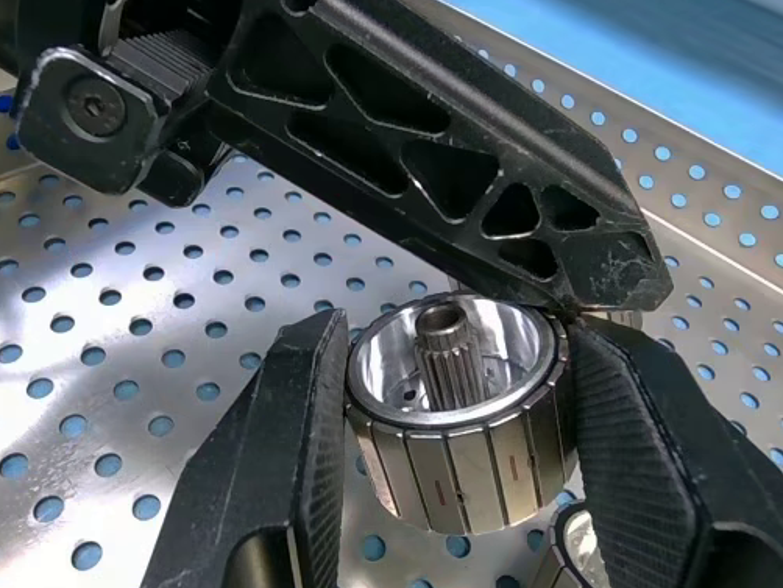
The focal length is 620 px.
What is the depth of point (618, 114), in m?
0.254
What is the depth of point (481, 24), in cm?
27.3
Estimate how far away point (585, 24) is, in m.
0.364
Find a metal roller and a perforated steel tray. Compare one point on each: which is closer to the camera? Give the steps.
Metal roller: at (457, 386), depth ≈ 8.6 cm
Perforated steel tray: at (80, 331), depth ≈ 16.9 cm
Compare the depths: 8.6 < 16.9
Answer: metal roller
